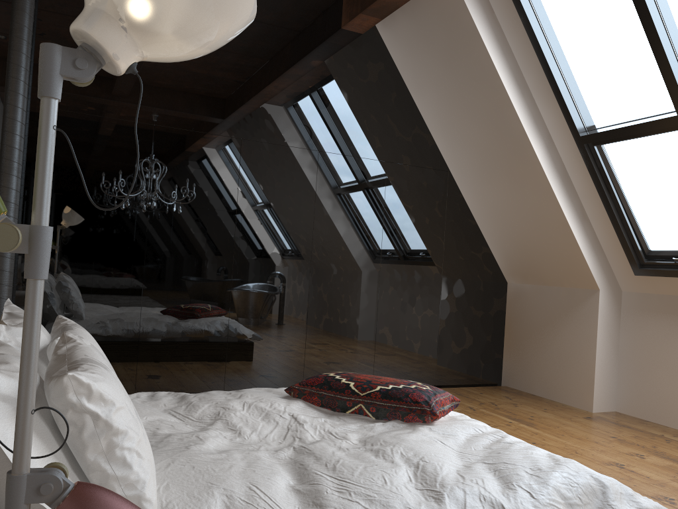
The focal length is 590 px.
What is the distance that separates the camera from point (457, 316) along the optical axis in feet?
18.1

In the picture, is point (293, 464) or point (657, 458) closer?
point (293, 464)

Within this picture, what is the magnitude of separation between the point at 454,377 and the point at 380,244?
148 centimetres

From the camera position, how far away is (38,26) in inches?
158

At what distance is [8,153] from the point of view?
3.72 m

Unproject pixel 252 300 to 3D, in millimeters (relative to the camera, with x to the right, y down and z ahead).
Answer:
(-687, 366, 4670)

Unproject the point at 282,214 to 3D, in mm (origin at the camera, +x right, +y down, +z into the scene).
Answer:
(-460, -326, 4772)

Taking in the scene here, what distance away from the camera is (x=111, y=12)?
814mm

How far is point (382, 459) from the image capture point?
2.00m

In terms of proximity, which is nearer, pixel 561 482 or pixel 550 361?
pixel 561 482

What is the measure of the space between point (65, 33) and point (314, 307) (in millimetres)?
2727

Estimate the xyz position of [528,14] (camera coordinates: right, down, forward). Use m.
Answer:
(1.32, -1.67, 4.09)

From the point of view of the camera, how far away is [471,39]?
14.3ft

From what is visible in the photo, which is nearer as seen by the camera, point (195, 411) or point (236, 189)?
point (195, 411)

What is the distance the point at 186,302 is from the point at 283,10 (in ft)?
8.06

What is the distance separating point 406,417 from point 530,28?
9.76ft

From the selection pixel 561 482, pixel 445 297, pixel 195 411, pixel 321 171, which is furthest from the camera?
pixel 445 297

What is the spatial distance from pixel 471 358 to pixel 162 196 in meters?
3.19

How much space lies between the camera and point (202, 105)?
4.49 meters

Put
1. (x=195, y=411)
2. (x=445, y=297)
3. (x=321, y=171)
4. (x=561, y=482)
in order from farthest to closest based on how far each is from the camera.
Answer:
1. (x=445, y=297)
2. (x=321, y=171)
3. (x=195, y=411)
4. (x=561, y=482)

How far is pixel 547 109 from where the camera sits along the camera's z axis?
4440mm

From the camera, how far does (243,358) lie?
183 inches

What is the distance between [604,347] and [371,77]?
300 centimetres
